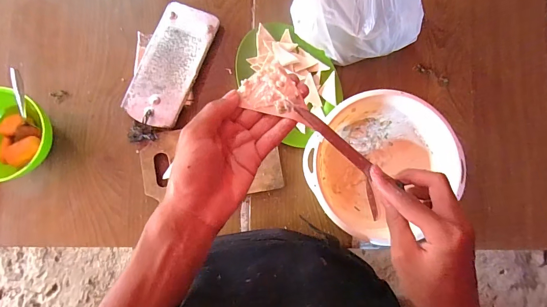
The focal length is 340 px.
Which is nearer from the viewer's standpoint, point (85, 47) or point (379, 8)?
point (379, 8)

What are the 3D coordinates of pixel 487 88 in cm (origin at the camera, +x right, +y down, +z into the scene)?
(42.3, -12.7, 66.7)

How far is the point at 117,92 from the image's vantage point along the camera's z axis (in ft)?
2.083

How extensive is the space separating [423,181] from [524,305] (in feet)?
5.011

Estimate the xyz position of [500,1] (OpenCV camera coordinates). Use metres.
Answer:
(0.467, -0.312, 0.694)

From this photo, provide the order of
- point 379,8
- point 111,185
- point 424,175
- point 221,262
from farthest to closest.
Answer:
point 111,185 → point 379,8 → point 221,262 → point 424,175

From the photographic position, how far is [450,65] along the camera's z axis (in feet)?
2.201

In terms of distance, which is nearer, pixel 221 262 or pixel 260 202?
pixel 221 262

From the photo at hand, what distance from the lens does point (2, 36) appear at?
634 millimetres

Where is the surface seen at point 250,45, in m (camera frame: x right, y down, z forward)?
(-0.044, -0.201, 0.628)

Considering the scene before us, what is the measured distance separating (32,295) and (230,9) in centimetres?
130.9

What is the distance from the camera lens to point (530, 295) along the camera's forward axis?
1.403 metres

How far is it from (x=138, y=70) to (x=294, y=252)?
17.70 inches

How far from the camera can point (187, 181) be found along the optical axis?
270mm

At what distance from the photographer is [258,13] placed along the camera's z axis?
66.0 centimetres

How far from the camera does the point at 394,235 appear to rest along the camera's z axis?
0.308 metres

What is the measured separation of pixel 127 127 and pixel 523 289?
1.639 m

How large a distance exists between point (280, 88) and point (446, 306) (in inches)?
9.13

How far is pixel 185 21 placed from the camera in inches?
25.07

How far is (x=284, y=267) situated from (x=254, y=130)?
0.155 metres

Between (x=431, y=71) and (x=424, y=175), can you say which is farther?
(x=431, y=71)

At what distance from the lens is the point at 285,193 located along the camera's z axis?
0.632 meters

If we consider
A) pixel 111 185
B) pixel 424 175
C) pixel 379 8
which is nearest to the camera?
pixel 424 175
